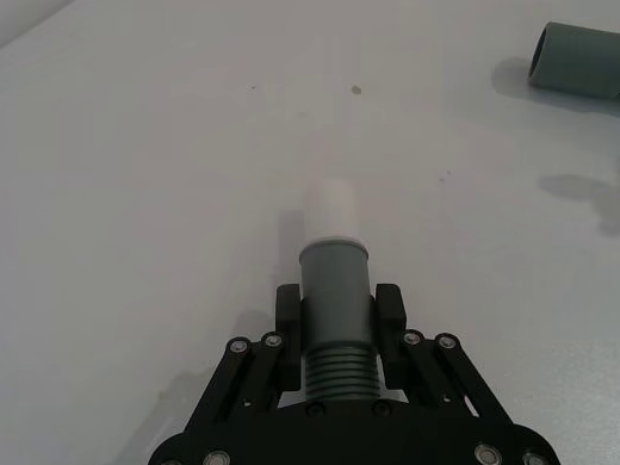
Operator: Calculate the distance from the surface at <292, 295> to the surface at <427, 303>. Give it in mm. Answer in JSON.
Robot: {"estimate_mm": 51}
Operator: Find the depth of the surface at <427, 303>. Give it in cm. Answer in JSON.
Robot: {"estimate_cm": 17.1}
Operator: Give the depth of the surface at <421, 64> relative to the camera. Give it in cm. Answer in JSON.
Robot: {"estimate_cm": 23.5}
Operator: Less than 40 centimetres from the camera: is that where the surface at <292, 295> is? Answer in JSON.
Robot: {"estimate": true}
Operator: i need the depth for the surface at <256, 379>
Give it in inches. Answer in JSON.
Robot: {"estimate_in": 5.2}
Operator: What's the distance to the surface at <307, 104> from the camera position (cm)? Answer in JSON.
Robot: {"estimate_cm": 23.0}
